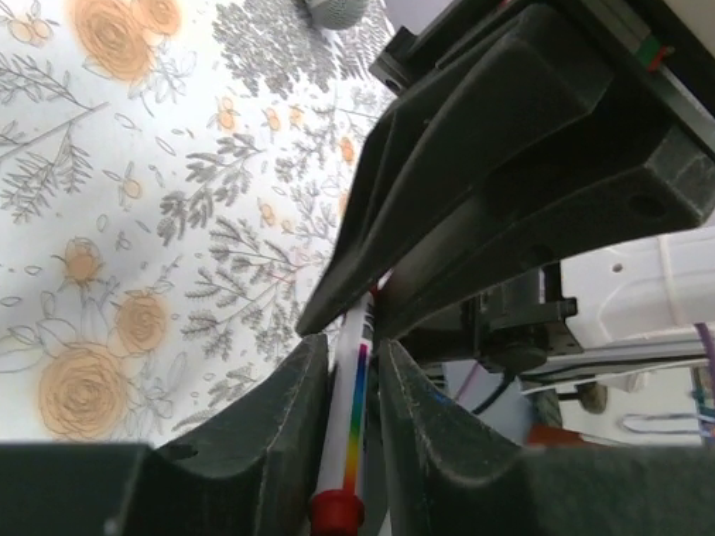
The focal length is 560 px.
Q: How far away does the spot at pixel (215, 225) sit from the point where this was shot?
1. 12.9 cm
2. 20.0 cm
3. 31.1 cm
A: 3
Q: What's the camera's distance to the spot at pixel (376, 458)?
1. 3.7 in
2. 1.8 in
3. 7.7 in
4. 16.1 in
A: 4
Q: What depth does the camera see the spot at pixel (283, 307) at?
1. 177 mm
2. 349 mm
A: 2
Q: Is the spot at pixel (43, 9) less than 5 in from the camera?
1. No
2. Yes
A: 1
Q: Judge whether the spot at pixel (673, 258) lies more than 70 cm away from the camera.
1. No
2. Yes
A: 1
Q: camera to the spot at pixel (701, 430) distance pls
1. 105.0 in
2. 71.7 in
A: 1
